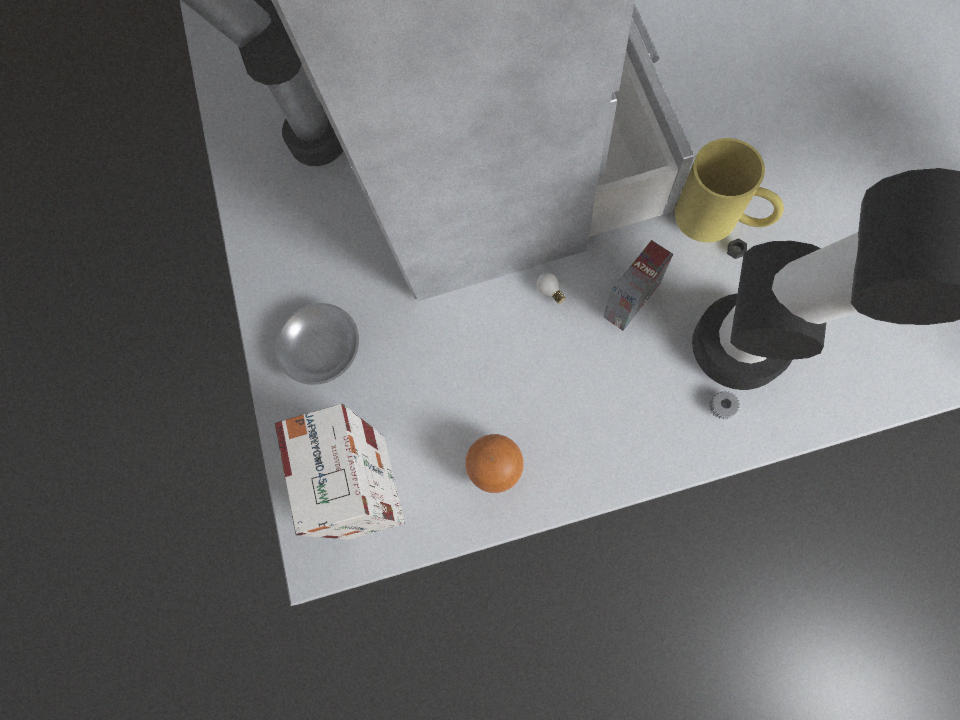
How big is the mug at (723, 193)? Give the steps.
Physical span ~ 9.7 cm
Endpoints: (709, 142), (733, 227)
Span in pixels = sqrt((733 - 709)**2 + (227 - 142)**2) = 88 px
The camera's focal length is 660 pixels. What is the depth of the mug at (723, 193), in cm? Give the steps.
Distance = focal length * physical span / span in pixels = 660 * 9.7 / 88 = 72.7 cm
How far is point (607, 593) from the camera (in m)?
1.431
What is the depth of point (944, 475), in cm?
144.2
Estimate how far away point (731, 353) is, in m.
0.696
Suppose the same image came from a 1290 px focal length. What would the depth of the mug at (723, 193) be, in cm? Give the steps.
Distance = focal length * physical span / span in pixels = 1290 * 9.7 / 88 = 142.2 cm
